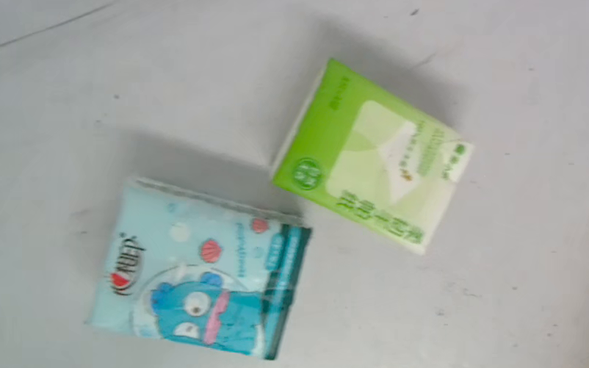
[request] Along the viewing direction, how far away is point (468, 280)? Tell me briefly.
[reply] 243 mm, roughly.
[request] Estimate depth: point (356, 38). Answer in a sentence.
[reply] That's 214 mm.
[request] Is point (442, 73) farther from the camera than point (399, 112), or is it the other way around? Tell me briefly.
[reply] Point (442, 73), by depth.
[request] What's the z-distance of point (353, 195) from the camera? Answer in a sentence.
[reply] It's 197 mm away.
[request] Report the point-to-point distance between point (468, 280) and point (353, 195). Answer in a sentence.
[reply] That's roughly 89 mm.
[request] Camera-to-point (573, 227) range? Answer in a sentence.
[reply] Its depth is about 245 mm.
[request] Point (199, 144) closer than 90 mm to the lens?
[reply] No.
